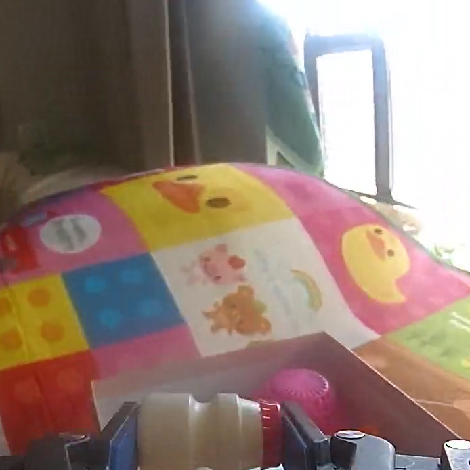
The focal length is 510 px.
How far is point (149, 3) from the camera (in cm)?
78.8
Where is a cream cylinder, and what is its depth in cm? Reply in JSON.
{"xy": [184, 434], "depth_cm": 11.8}
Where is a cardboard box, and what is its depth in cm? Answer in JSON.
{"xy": [376, 406], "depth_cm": 34.6}
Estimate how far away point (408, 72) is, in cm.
243.1
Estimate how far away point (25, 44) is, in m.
1.18
